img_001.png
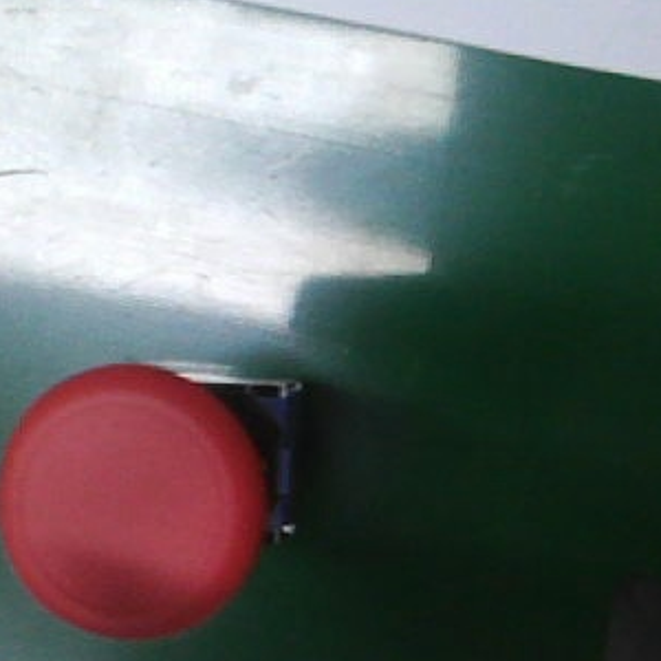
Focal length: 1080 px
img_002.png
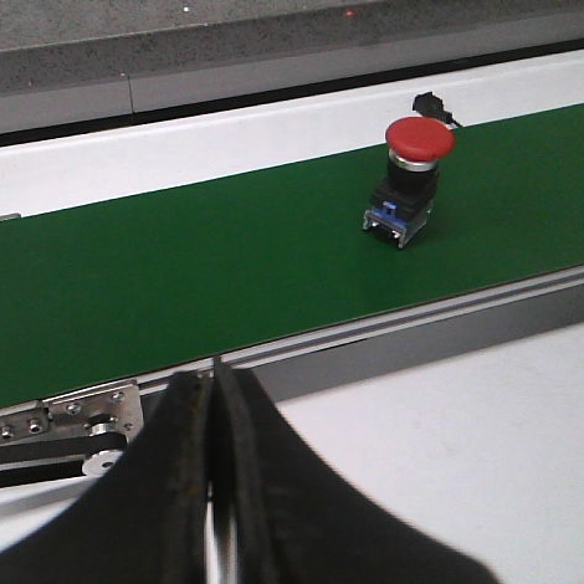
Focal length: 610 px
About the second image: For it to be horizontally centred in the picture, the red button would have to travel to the left.
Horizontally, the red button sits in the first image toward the left.
